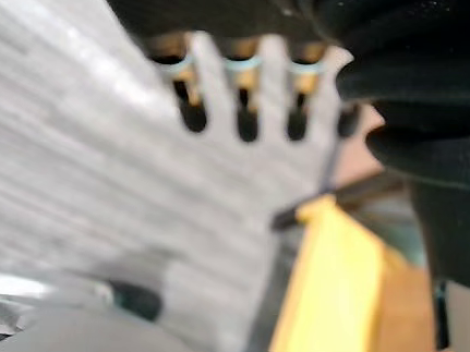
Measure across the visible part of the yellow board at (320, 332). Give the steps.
Physical size ~ 16.0 cm
Opposite edges: (278, 323), (372, 345)
Size in the image = sqrt((372 - 278)**2 + (345 - 323)**2) = 97 px
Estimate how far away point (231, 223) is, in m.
0.692
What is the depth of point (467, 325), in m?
0.066
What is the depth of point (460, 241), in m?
0.061
